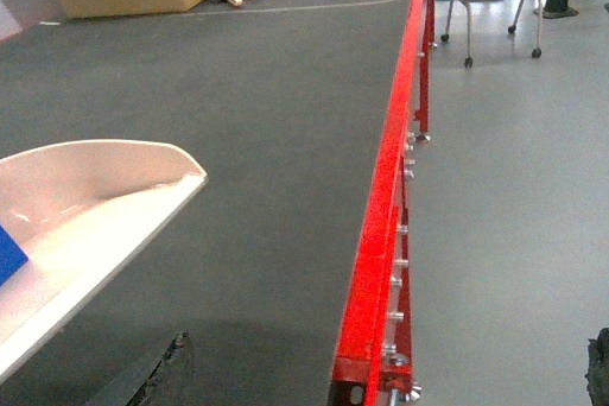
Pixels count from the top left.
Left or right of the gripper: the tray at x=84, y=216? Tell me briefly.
The tray at x=84, y=216 is positioned to the gripper's left.
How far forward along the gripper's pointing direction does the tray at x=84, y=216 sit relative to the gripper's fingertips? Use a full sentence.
Looking down the gripper's axis, the fingertips are behind the tray at x=84, y=216 by 258 millimetres.
